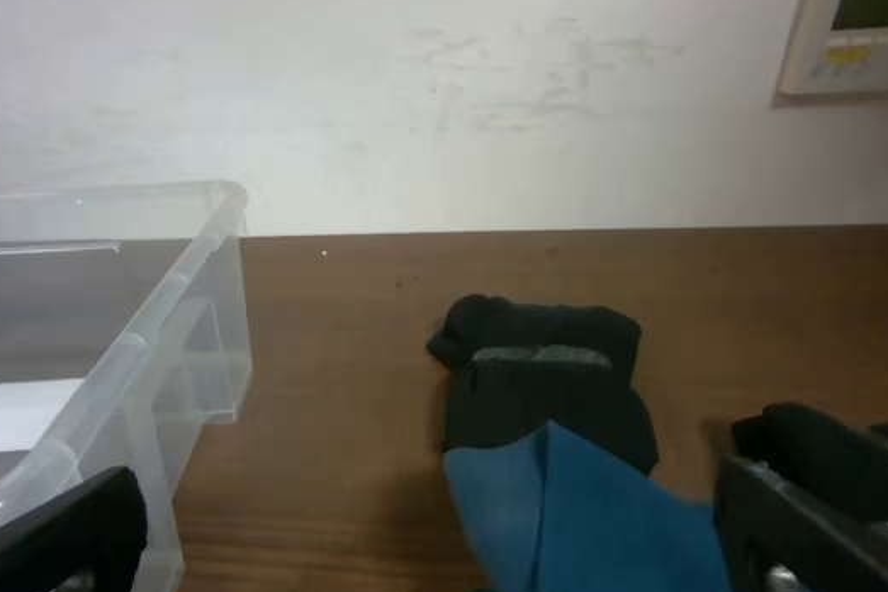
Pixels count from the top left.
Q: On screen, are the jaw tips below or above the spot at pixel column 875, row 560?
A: In the photo, the jaw tips are above the spot at pixel column 875, row 560.
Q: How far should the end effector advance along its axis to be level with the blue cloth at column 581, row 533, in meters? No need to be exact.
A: About 0.07m, forward only.
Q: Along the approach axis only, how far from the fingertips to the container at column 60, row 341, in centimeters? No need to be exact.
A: That'd be 31cm.
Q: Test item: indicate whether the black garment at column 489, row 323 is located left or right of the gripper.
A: Right!
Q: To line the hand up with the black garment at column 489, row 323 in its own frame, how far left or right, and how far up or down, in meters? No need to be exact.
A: It's 0.06m to the right and 0.12m down.
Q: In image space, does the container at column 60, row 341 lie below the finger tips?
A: No.
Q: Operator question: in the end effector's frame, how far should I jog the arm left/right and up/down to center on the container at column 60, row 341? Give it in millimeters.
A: It's 276mm to the left and 144mm down in the gripper's frame.
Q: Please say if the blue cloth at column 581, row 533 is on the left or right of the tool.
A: Right for the blue cloth at column 581, row 533.
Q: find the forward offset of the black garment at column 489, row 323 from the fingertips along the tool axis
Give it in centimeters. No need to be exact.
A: 29cm from the fingertips.
